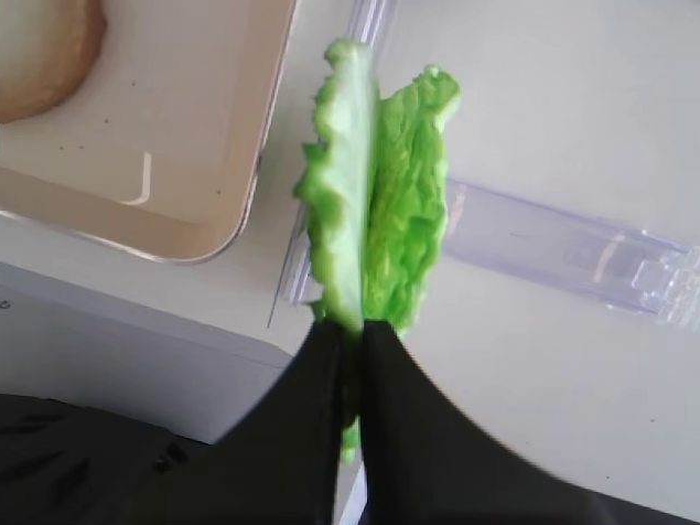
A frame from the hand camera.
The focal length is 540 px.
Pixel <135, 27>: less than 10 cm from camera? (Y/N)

N.

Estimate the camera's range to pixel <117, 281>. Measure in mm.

255 mm, roughly.

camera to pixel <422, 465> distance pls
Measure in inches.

I'd estimate 2.6 in.

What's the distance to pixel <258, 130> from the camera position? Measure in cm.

I'd say 21.6 cm.

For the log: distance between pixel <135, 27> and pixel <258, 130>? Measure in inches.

About 2.5 in apart.

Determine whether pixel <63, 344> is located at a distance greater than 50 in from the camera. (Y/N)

N.

